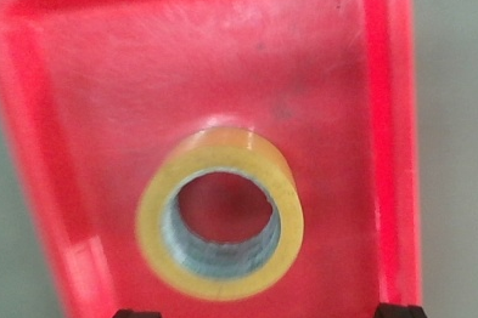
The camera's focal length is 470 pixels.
depth of the tape 33.5 cm
Judging by the image, how wide do you think the tape is? 11.0 cm
Estimate the distance between the camera and the red tray. 31.6 cm
How far apart are the tape seen at (208, 270) and the red tray seen at (117, 56) in real space, point to point? 16.0 cm
